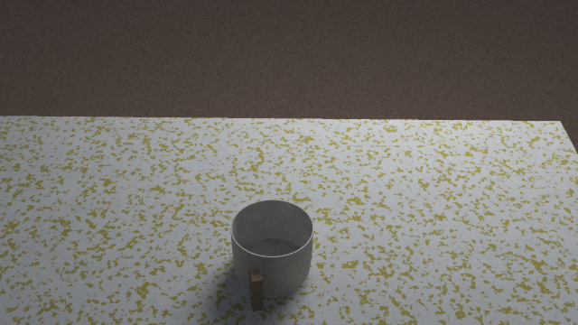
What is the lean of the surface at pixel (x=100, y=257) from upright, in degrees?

90

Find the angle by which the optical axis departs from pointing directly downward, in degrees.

52

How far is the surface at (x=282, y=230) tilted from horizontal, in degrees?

86

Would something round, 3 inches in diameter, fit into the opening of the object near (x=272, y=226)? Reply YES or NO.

YES.

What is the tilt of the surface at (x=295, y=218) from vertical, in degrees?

1

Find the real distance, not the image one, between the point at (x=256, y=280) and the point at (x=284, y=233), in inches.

7

